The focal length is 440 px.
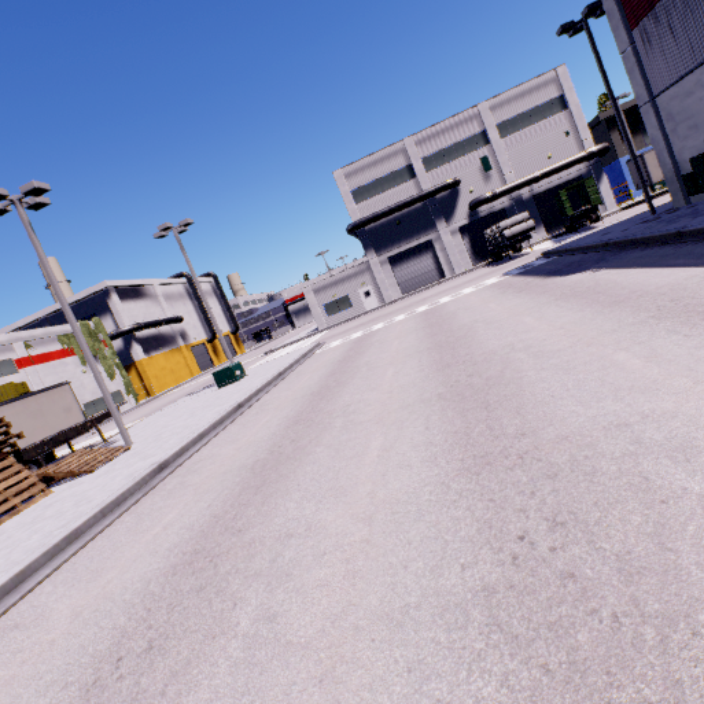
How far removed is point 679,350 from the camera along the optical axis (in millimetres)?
5538

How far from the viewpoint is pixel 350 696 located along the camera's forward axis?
110 inches

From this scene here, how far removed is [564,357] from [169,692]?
6529 millimetres

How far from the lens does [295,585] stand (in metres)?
4.15

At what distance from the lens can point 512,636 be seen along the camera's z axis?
8.88 feet

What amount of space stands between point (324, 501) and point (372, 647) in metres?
2.59

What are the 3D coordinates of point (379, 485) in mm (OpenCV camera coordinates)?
(340, 1597, 5424)

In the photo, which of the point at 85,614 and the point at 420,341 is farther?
the point at 420,341

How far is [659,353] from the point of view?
18.8 ft

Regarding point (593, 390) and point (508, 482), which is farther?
point (593, 390)

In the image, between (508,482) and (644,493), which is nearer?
(644,493)

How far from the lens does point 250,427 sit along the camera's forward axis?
1222cm

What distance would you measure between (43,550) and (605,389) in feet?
29.8

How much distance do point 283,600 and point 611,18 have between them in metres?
25.6

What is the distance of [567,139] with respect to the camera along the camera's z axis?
42277mm

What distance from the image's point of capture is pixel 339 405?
34.0ft

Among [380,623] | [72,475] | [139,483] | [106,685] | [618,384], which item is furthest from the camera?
[72,475]

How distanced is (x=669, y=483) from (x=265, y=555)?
12.8 ft

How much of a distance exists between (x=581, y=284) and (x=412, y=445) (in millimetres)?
9248

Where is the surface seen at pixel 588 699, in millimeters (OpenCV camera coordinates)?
(1145, 1672, 2208)

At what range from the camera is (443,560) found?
361cm

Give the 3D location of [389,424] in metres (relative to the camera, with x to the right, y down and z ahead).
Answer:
(0.64, 1.21, 7.50)

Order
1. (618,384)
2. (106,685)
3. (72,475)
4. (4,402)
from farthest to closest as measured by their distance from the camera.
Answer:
1. (4,402)
2. (72,475)
3. (618,384)
4. (106,685)
